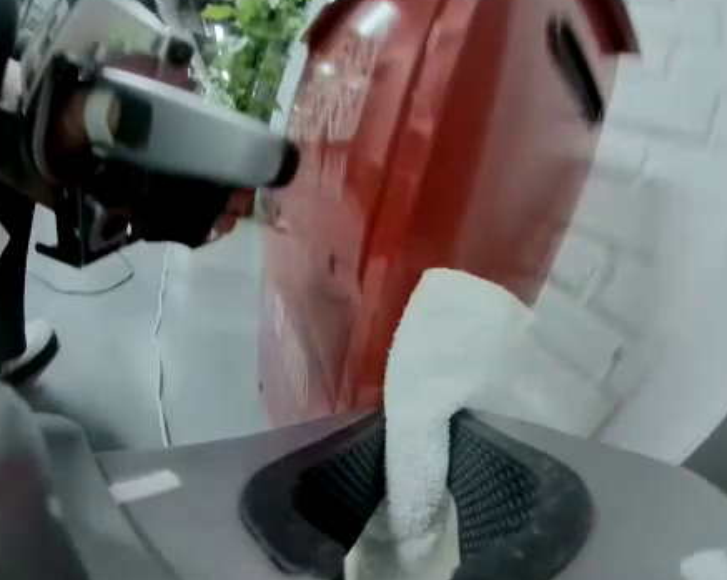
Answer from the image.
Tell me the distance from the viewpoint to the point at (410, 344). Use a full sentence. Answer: Judging by eye, the point at (410, 344) is 10.4 centimeters from the camera.
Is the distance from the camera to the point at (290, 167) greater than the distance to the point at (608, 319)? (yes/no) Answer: No
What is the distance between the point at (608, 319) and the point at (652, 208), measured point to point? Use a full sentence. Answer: From the point at (608, 319) to the point at (652, 208) it is 11.9 centimeters.
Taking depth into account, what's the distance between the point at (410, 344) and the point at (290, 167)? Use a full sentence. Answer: The actual distance between the point at (410, 344) and the point at (290, 167) is close to 9.4 centimeters.
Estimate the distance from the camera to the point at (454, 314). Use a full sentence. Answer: The distance between the lens and the point at (454, 314) is 10.1 centimeters.
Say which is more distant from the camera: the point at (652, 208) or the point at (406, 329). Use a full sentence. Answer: Of the point at (652, 208) and the point at (406, 329), the more distant from the viewpoint is the point at (652, 208).
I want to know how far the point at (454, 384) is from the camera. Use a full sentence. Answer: In camera coordinates, the point at (454, 384) has a depth of 9.7 centimeters.
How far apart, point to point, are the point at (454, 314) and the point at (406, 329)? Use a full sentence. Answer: distance from the point at (454, 314) to the point at (406, 329) is roughly 2.2 centimeters
